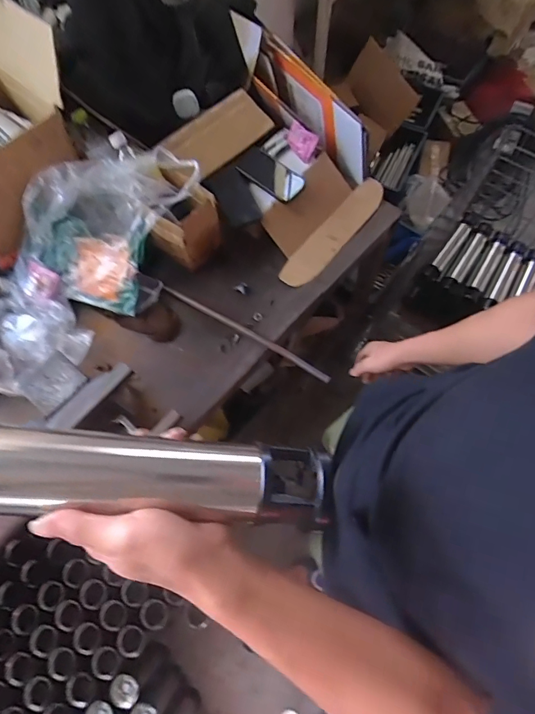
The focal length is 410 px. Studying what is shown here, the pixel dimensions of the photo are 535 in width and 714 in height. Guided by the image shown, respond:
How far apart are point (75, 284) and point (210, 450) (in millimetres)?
686

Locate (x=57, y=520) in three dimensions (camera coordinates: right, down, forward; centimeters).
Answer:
(-14.2, 11.0, 27.7)

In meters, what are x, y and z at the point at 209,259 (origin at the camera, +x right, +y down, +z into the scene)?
(-0.129, -0.219, 0.923)

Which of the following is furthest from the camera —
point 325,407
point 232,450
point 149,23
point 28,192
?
point 325,407

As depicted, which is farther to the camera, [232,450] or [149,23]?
[149,23]

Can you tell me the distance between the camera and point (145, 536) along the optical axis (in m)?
0.27

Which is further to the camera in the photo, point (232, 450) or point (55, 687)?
point (55, 687)

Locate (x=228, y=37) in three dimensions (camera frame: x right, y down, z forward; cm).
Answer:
(-9.5, -77.3, 99.6)

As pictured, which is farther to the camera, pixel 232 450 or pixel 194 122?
pixel 194 122

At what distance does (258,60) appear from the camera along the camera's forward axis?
1050 mm

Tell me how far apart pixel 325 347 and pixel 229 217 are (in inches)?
28.23

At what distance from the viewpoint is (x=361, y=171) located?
1006mm

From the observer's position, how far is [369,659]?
302 mm

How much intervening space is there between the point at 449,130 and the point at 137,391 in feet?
7.21

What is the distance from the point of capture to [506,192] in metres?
1.89

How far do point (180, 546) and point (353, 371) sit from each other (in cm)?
59.5

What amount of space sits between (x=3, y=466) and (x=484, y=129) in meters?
2.56

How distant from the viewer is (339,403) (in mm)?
1618

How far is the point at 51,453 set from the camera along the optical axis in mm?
295

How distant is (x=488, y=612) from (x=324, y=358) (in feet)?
4.26

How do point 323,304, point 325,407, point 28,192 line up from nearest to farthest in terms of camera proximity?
point 28,192 < point 323,304 < point 325,407

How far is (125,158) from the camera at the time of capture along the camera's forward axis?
853 mm

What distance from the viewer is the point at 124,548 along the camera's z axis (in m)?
0.27
